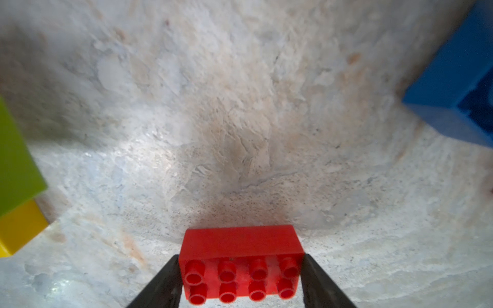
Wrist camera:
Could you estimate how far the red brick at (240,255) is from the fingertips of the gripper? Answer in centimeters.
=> 1.2
